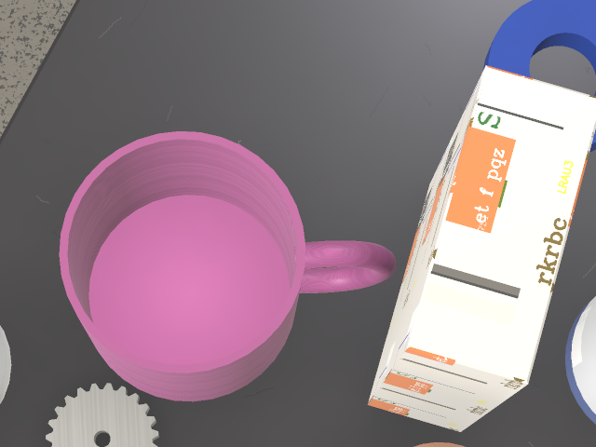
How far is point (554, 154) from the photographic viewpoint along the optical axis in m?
0.591

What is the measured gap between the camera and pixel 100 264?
2.486ft

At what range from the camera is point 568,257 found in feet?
2.523

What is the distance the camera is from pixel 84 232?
2.302 feet

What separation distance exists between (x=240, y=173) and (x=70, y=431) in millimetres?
130

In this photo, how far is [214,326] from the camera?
0.754 metres

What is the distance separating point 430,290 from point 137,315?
0.205 metres

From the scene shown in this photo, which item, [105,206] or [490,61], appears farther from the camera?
[490,61]

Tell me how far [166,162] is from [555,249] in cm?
18.1

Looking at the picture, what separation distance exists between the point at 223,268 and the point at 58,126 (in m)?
0.093

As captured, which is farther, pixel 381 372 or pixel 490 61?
pixel 490 61

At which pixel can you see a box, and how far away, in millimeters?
[486, 252], 584 millimeters

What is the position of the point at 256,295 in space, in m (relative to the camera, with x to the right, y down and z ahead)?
(-0.017, 0.030, 0.757)

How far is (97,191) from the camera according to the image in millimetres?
684

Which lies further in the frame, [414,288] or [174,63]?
[174,63]

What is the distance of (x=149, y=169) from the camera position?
0.706m

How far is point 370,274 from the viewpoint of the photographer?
2.347ft

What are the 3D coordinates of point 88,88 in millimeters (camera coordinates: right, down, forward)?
(-89, -58, 777)
